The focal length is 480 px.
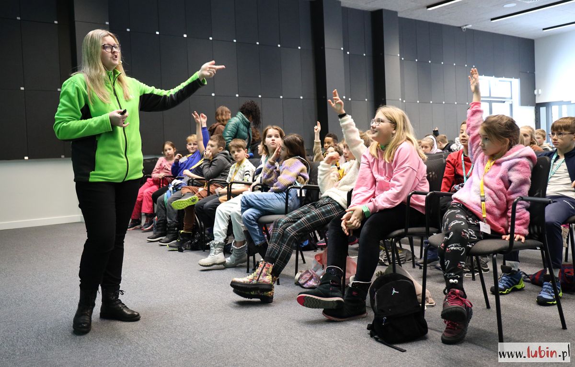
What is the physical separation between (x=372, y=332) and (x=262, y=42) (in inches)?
267

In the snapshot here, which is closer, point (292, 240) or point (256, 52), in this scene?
point (292, 240)

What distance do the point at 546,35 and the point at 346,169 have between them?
11.7 meters

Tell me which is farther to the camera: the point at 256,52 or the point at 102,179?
the point at 256,52

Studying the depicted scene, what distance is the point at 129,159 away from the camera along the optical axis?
2389 millimetres

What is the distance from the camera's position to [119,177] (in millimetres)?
2350

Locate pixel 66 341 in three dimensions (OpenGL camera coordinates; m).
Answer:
(-1.06, -0.76, -2.28)

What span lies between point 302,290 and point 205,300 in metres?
0.63

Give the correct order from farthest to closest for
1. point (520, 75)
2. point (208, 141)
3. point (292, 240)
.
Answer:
point (520, 75) > point (208, 141) > point (292, 240)

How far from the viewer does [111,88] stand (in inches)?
94.7

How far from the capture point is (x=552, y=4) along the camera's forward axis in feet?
31.4

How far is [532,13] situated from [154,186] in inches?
353

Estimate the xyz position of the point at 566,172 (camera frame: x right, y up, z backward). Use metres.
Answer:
(1.74, 0.07, -2.97)

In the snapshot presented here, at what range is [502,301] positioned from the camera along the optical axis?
2.66 meters

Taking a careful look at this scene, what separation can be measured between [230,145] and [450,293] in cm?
285

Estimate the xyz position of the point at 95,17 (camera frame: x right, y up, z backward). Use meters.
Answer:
(-2.63, 2.28, -6.51)

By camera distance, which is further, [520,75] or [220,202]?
[520,75]

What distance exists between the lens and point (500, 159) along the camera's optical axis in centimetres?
237

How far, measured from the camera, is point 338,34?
871 cm

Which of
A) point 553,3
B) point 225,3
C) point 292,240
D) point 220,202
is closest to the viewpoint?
point 292,240

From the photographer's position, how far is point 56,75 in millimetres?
6574

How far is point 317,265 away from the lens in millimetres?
3205

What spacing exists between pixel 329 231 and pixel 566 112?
482 inches
